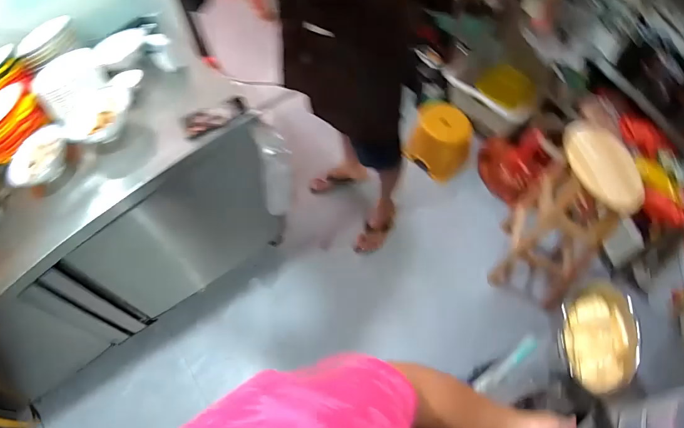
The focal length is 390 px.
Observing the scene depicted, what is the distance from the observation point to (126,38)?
93.5 centimetres

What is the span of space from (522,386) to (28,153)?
4.214 ft

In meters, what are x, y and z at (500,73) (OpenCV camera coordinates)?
(0.911, -0.796, 1.929)

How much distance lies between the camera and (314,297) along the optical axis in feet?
4.935

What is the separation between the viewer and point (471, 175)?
169.1cm

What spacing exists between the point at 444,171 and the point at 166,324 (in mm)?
1299

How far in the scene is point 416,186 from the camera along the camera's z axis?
5.353 ft

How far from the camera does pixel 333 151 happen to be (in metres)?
1.663

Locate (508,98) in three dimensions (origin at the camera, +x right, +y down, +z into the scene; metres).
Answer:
(0.975, -0.678, 2.006)

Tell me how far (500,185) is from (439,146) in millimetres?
352

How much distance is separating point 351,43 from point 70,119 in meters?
0.761

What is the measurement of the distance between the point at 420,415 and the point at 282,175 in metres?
0.911

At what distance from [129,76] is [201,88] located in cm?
21.7

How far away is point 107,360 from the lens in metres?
1.236

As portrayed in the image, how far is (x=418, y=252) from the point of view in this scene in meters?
1.535

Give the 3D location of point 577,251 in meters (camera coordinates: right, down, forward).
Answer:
(0.886, 0.099, 1.231)

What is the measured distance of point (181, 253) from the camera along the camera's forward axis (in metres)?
1.420

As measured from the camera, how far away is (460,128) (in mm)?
1482
